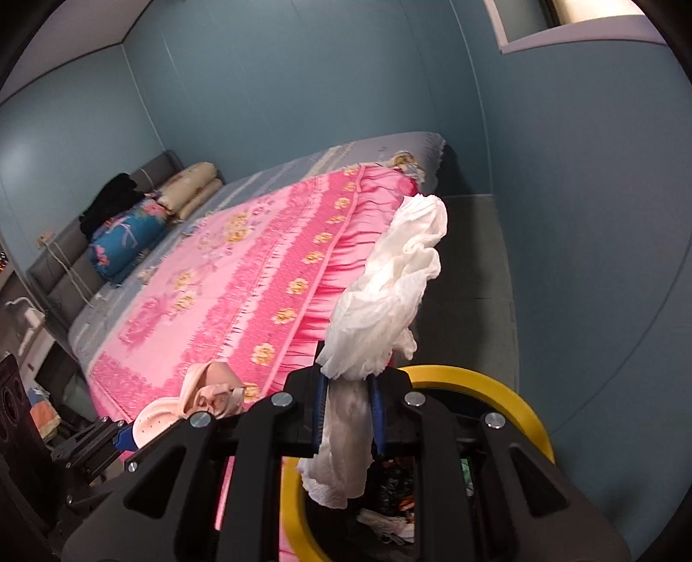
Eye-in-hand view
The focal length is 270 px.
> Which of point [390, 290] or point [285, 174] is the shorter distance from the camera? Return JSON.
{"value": "point [390, 290]"}
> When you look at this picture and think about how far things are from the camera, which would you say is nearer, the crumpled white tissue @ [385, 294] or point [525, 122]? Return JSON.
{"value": "crumpled white tissue @ [385, 294]"}
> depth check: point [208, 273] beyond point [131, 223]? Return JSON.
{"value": false}
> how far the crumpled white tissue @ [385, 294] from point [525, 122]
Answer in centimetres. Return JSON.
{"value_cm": 69.2}
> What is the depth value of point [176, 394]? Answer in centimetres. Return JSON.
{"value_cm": 44.8}
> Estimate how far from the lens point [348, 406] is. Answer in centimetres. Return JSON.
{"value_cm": 9.2}
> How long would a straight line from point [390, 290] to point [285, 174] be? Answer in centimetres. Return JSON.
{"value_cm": 157.4}
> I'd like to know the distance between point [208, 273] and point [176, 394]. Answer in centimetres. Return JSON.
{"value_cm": 46.2}
